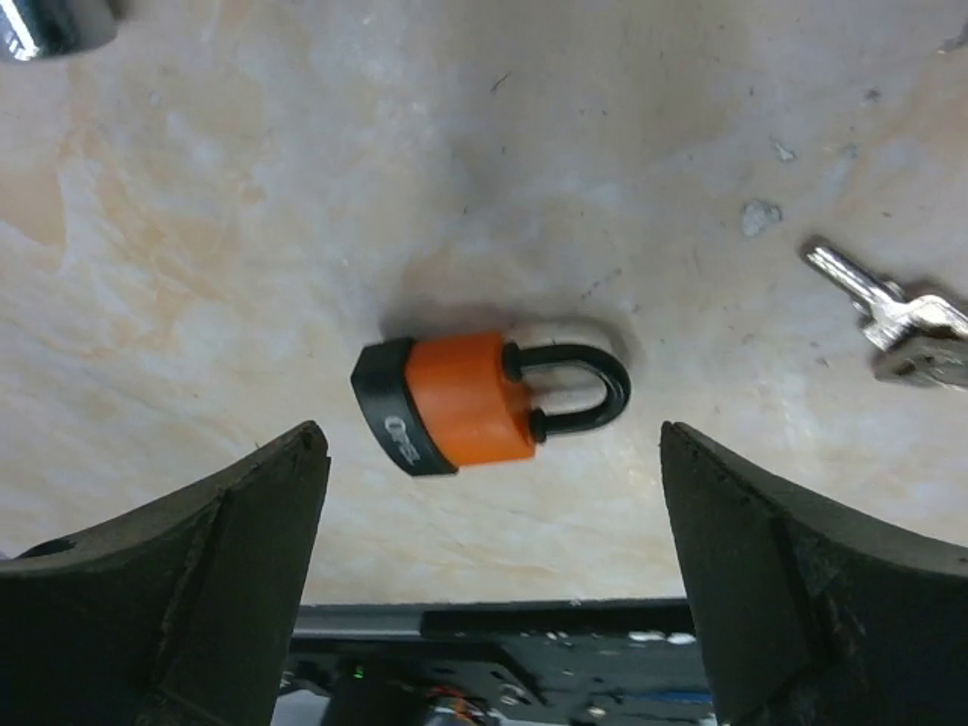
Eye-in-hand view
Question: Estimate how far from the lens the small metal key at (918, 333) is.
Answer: ~131mm.

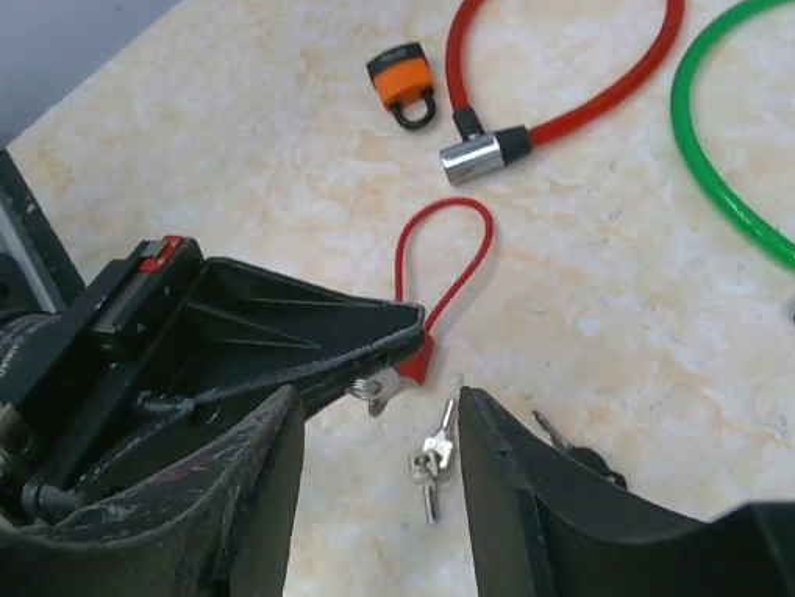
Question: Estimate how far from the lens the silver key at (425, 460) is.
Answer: ~354mm.

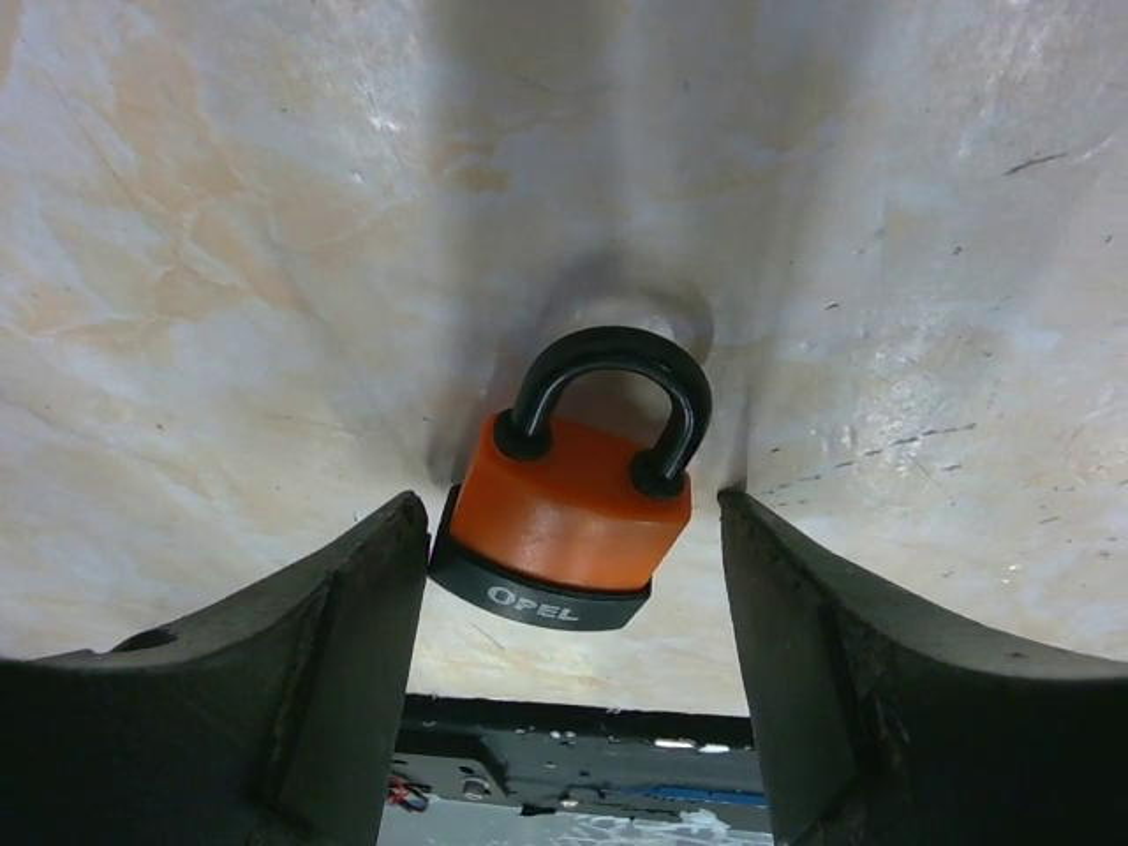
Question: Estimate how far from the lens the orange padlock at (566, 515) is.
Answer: ~120mm.

